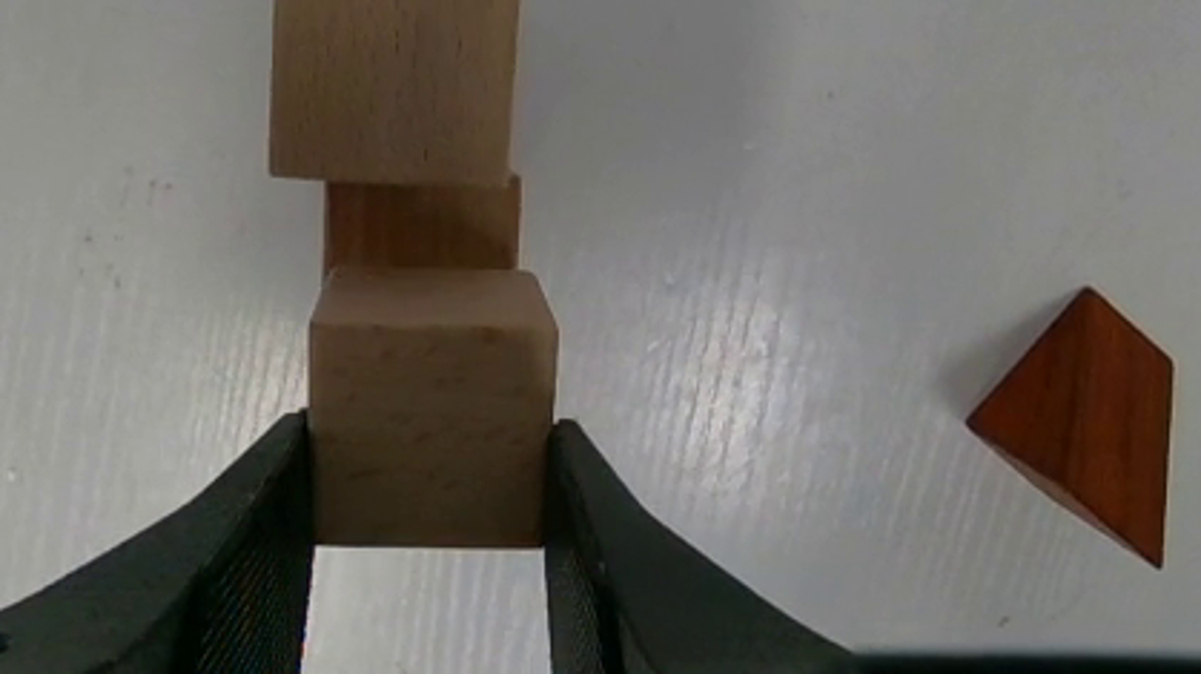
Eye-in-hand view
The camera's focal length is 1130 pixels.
The side of the image the dark brown block at 1082,414 must move toward to reach the tan cube at 431,362 is the left.
versus the dark brown block at 1082,414, the tan cube at 431,362 in camera depth: closer
